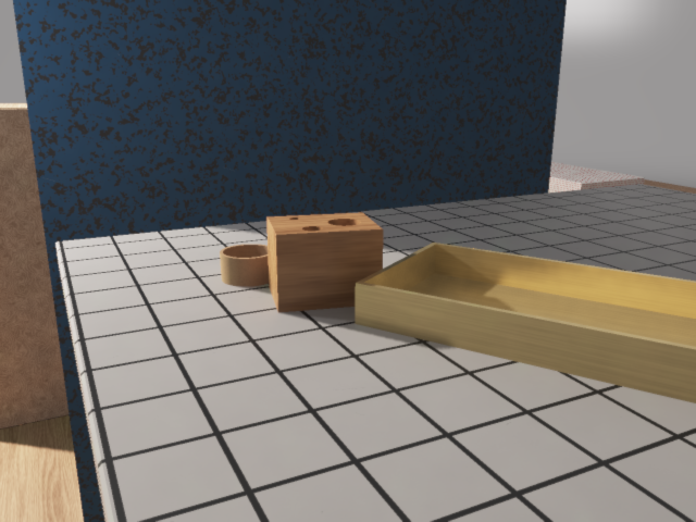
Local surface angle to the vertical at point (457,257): 0°
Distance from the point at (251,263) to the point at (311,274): 7.9 cm
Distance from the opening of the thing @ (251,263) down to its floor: 2.2 cm
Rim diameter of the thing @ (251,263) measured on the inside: 4.4 cm
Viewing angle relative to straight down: 74°
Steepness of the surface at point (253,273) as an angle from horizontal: 89°
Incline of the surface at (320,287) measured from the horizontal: 90°
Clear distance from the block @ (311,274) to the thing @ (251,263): 0.8 cm
